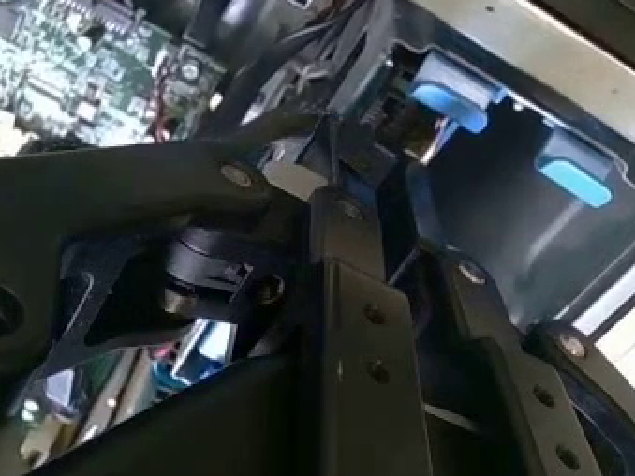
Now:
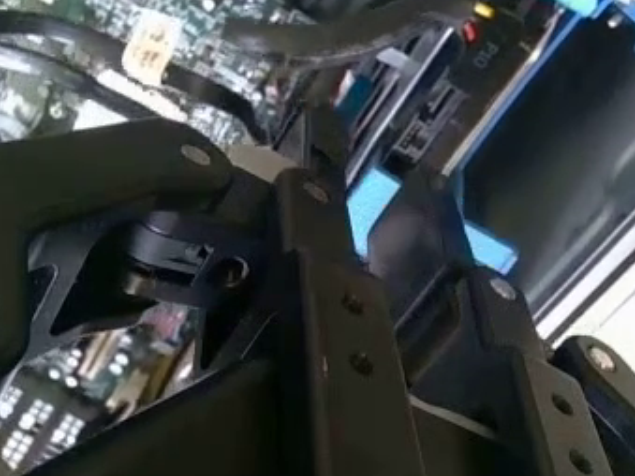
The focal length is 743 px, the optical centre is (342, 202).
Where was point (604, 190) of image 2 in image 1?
[514, 284]
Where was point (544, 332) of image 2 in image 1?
hidden
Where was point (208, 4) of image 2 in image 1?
[85, 42]
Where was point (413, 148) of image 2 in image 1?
hidden
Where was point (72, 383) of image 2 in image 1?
out of view
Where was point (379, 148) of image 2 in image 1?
hidden
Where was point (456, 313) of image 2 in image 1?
on the gripper
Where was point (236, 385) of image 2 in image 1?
on the gripper
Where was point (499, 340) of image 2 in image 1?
on the gripper
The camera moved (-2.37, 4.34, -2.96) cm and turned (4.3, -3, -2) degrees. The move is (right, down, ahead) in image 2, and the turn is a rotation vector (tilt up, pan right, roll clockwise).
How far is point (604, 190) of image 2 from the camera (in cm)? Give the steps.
In image 1: (514, 284)
Lens distortion: small
With the camera's turn undone = (514, 284) rotated by (-4.3, 3, 2) degrees = (554, 349)
Parallax in y = 349 - 190 = 159 px
Pixels from centre = 349 - 202 = 147 px
Depth = (focal length * move down - pixels from centre * move ahead) / parallax = (743 * 4.34 - 147 * (-2.96)) / 159 = (3224.62 - (-435.12)) / 159 = 3659.74 / 159 = 23.0 cm
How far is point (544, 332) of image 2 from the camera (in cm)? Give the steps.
In image 1: hidden, so can't triangulate
Depth: about 21.6 cm
